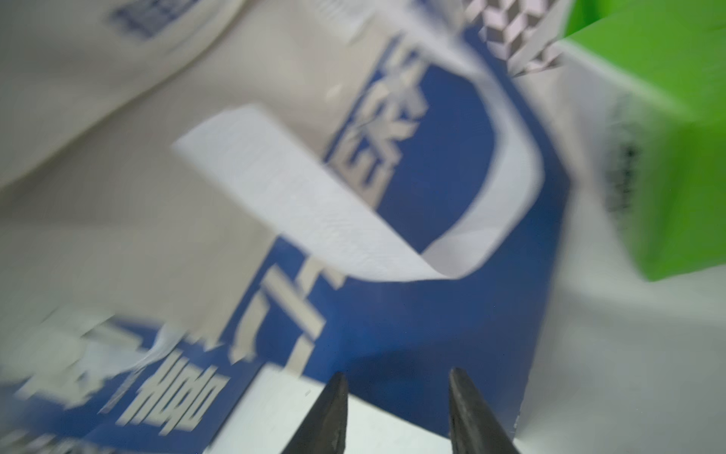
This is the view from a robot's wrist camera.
Input: Give the lateral move that would center the gripper on the bag at pixel (129, 235). Answer in inches. Answer in a sentence.
Output: I need to move sideways to line up with the bag at pixel (129, 235), and the move is 3.0 inches to the left.
Input: Teleop check: in the wrist view, should I jog up or down to line up with the bag at pixel (129, 235), and how far? Answer in inches. Answer in a sentence.
Output: Seen from the wrist camera, the bag at pixel (129, 235) sits off the gripper axis vertically, at 2.1 inches up.
